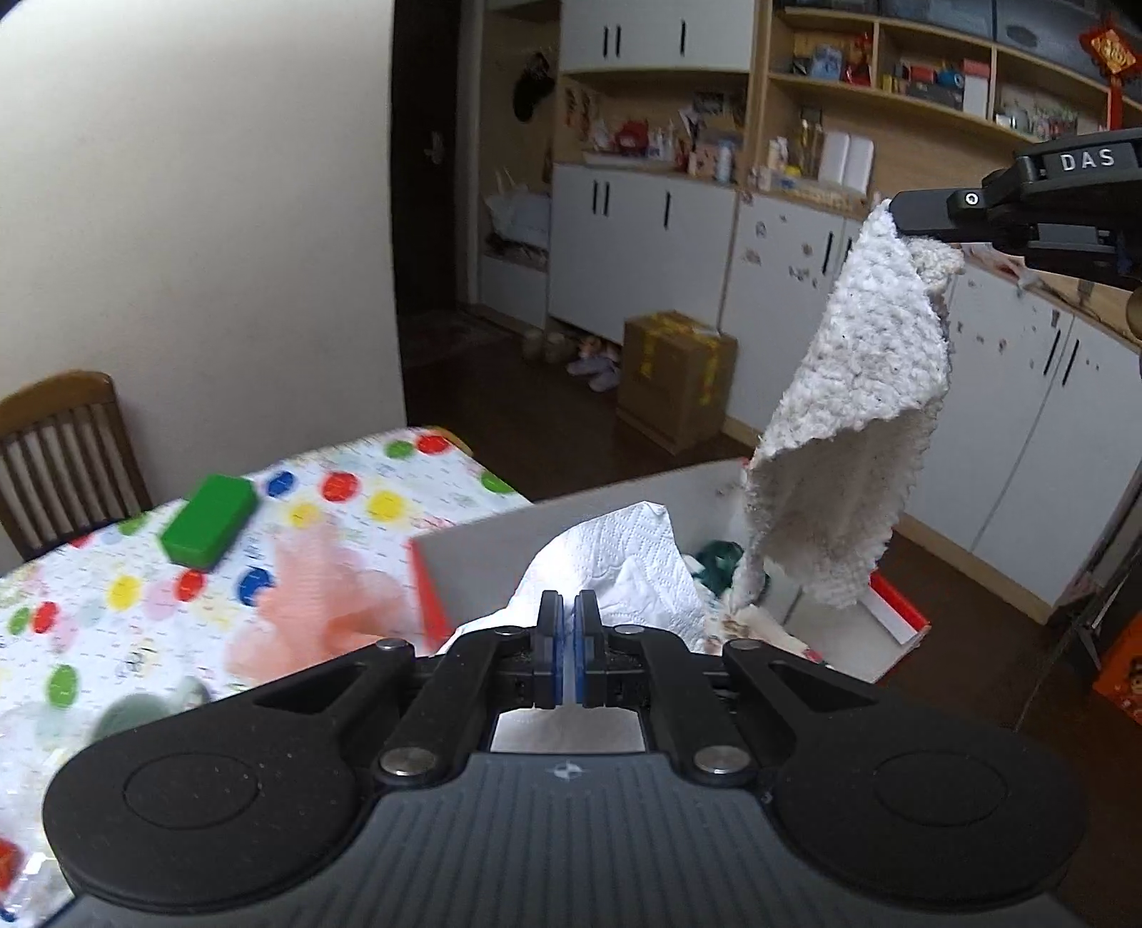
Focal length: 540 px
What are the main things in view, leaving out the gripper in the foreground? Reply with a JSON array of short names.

["green block", "pink mesh puff", "white paper towel", "white textured cloth", "open box", "table with a tablecloth", "wooden chair", "taped cardboard box", "shoes", "white cabinets", "shelves"]

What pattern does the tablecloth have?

It is white with colourful dots in red, yellow, green and blue.

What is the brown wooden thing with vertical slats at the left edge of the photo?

It is the back of a wooden chair.

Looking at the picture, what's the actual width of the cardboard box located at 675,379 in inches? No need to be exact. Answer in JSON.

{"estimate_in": 16}

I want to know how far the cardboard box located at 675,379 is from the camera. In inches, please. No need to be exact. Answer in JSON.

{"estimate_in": 71}

